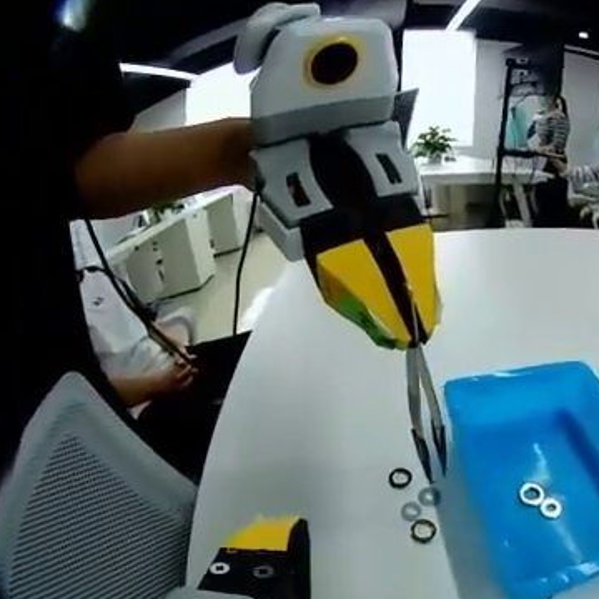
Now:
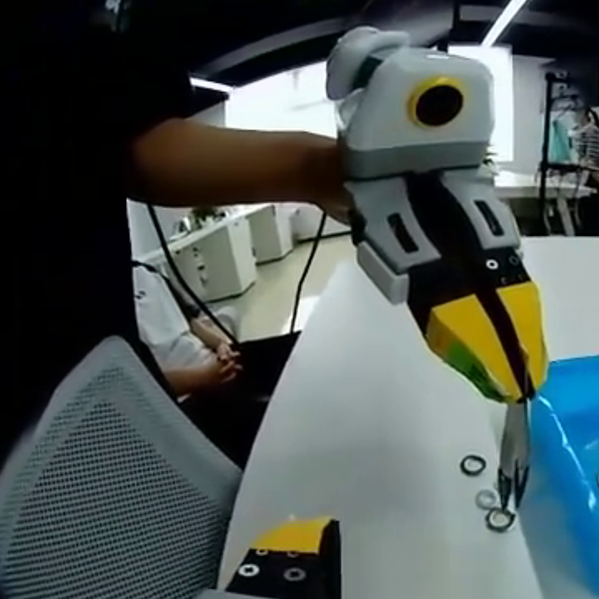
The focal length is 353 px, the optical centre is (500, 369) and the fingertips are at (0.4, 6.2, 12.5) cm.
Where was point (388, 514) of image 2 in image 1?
[326, 527]
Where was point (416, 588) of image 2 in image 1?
[351, 596]
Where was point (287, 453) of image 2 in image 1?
[236, 466]
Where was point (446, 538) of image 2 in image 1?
[376, 549]
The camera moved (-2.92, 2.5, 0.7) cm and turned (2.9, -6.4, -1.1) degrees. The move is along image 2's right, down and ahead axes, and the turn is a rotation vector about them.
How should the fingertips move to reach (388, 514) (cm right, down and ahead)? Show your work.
Same point in image 1: (326, 527)
Lens distortion: too large to triangulate
Depth by eye ≈ 20.8 cm
Right of the camera ≈ -7.3 cm
Down from the camera ≈ 9.5 cm
Offset = (right, down, depth) − fingertips = (-7.3, 9.5, 20.8) − (0.4, 6.2, 12.5) = (-7.7, 3.3, 8.3) cm
Is that point where the fingertips would close? no
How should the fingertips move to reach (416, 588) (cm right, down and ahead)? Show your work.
Same point in image 1: (351, 596)
Lens distortion: too large to triangulate
Depth by eye ≈ 16.7 cm
Right of the camera ≈ -4.7 cm
Down from the camera ≈ 12.3 cm
Offset = (right, down, depth) − fingertips = (-4.7, 12.3, 16.7) − (0.4, 6.2, 12.5) = (-5.1, 6.1, 4.2) cm
Is that point where the fingertips would close? no
